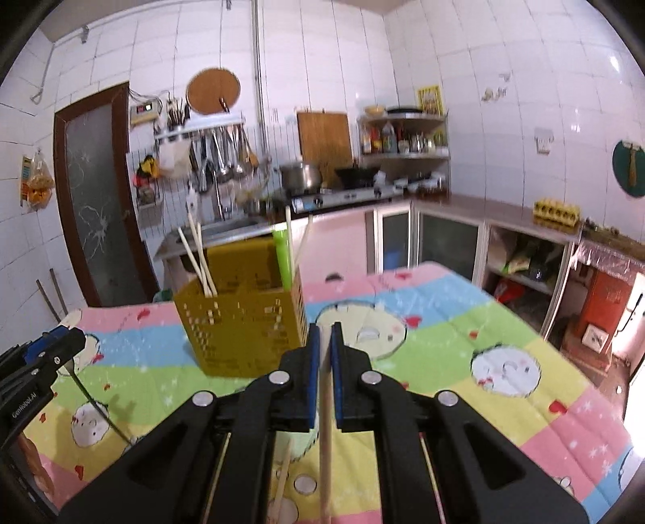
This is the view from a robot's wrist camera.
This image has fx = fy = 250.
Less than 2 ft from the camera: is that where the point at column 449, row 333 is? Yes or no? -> Yes.
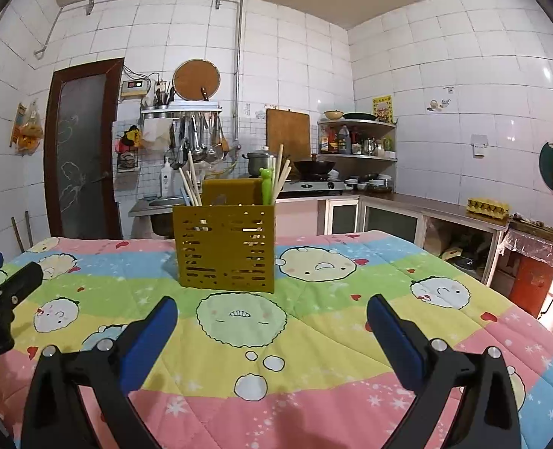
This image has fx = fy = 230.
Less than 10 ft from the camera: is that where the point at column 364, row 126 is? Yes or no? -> Yes.
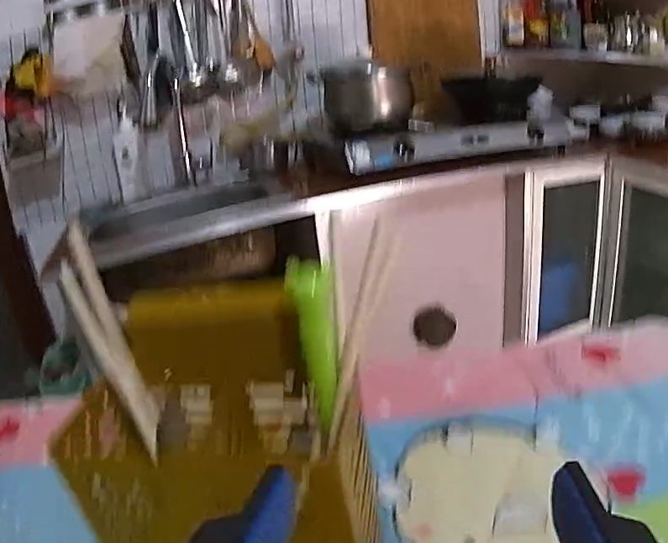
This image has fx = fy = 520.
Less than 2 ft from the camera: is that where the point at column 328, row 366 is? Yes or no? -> Yes.
